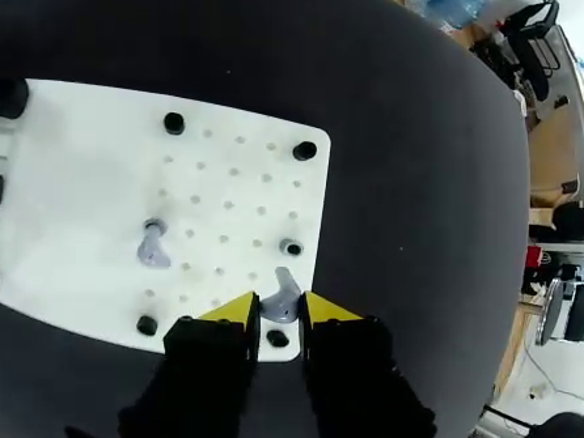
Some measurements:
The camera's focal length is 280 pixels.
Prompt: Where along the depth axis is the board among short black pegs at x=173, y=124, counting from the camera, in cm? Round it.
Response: I'd estimate 13 cm.

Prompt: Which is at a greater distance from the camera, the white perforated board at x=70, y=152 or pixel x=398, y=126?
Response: Farther: pixel x=398, y=126

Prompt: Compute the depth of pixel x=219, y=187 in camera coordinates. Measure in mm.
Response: Looks like 155 mm.

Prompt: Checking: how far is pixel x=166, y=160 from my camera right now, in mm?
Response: Around 144 mm.

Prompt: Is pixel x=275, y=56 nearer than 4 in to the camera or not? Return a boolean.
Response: false

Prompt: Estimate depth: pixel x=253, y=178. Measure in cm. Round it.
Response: Around 16 cm.

